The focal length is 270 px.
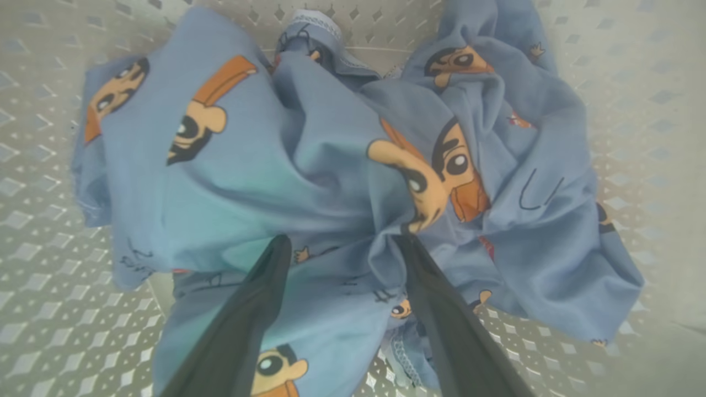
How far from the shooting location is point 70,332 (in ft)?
0.348

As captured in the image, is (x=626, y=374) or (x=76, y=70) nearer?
(x=76, y=70)

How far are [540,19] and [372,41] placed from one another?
0.082 m

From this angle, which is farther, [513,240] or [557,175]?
[513,240]

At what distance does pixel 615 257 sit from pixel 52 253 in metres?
0.244

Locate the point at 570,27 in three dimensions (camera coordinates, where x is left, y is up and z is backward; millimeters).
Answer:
(-102, 89, -124)

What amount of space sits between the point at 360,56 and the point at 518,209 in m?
0.111

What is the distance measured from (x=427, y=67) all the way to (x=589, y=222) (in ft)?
0.334

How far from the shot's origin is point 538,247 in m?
0.127

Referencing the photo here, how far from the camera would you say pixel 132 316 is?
0.447 feet

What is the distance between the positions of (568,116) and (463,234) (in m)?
0.066

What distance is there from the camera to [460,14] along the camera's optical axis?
12.1cm

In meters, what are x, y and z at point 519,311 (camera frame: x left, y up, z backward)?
(-0.091, -0.056, -0.150)

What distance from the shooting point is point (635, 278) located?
116mm

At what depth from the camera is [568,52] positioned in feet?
0.437

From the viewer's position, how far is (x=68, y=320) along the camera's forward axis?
4.20 inches

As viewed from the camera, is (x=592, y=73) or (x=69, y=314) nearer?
(x=69, y=314)

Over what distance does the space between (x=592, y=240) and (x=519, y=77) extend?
0.082 metres

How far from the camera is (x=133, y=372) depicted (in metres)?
0.125

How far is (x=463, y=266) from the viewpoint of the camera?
5.93 inches

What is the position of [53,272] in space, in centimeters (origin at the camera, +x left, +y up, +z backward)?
(12.4, -2.4, -10.4)
